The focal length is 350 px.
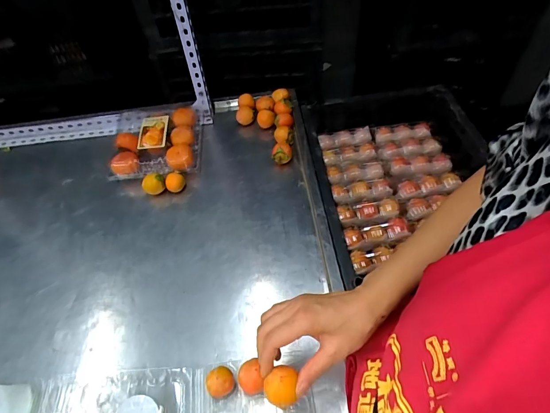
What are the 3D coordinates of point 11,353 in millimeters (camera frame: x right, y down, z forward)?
(-432, 242, 570)

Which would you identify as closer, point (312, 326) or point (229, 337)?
point (312, 326)

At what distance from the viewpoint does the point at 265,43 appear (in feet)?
2.994

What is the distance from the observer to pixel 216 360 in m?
0.546

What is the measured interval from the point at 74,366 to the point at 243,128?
58.8 centimetres

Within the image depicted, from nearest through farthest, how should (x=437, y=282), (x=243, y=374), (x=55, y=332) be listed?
1. (x=437, y=282)
2. (x=243, y=374)
3. (x=55, y=332)

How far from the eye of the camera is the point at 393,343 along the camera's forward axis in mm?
305

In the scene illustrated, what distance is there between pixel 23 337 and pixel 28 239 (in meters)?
0.227

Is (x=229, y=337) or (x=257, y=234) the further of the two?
(x=257, y=234)

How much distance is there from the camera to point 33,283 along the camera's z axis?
0.641 meters

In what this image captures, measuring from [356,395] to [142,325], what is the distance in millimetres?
366

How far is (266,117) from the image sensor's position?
0.833 meters

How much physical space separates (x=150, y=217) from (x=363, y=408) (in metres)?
0.539

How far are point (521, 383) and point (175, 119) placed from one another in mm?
812

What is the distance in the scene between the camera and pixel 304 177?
733mm

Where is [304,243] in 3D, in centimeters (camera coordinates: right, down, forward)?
(5.5, 7.0, 64.8)

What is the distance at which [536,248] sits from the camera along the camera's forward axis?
0.191 meters

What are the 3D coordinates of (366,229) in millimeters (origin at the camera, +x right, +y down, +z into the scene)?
(170, 43, 648)

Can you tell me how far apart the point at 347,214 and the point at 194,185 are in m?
0.336

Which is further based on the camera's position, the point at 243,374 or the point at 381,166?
the point at 381,166

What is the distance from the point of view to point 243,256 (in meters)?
0.640

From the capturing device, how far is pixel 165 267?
64.4 centimetres

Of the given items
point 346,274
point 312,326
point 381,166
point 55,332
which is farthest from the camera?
point 381,166
